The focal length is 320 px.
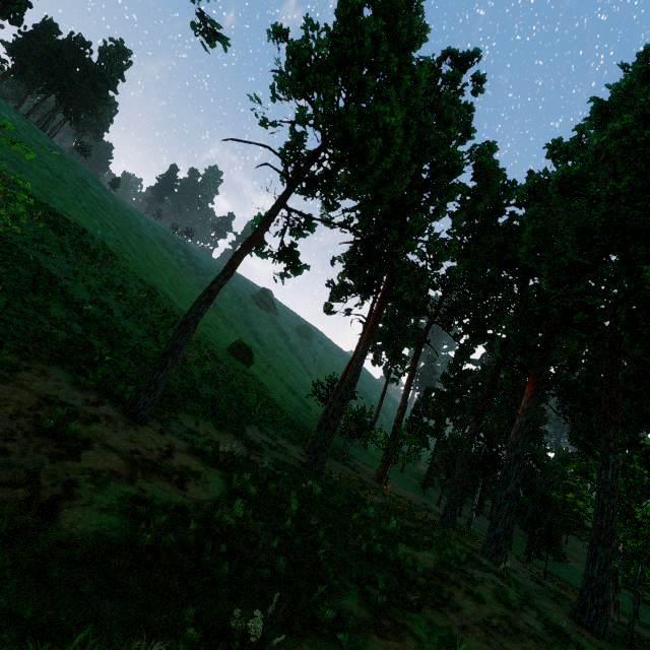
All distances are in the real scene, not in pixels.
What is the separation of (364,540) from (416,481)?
54.5 meters

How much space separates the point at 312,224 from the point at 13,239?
18209 millimetres

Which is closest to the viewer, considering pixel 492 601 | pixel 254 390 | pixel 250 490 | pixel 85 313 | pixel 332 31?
pixel 250 490

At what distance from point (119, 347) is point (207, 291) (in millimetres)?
8727

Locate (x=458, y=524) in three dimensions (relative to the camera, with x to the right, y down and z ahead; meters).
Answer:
(11.68, 17.45, 28.42)

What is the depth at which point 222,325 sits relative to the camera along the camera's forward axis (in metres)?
66.9

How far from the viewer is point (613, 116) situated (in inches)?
562

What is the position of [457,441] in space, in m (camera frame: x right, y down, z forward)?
(15.31, 13.43, 37.53)

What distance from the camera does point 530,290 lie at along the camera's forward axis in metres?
23.4

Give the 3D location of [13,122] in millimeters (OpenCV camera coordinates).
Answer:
(-44389, -28892, 46344)

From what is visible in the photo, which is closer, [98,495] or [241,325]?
[98,495]

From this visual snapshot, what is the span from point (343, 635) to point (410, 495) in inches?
1238

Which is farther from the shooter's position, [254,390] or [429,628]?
[254,390]

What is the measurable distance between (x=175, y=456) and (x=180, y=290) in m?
57.8

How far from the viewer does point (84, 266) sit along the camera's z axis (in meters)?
23.2

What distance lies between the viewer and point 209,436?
14.4 meters

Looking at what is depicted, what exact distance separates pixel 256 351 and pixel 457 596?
2416 inches

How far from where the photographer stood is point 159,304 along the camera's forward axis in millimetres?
31344

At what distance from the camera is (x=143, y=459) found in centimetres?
735

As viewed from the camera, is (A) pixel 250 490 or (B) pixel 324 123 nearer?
(A) pixel 250 490

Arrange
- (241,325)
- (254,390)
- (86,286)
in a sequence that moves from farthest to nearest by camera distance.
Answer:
(241,325) > (254,390) > (86,286)

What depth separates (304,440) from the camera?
28.3m

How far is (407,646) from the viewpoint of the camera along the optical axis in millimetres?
5297
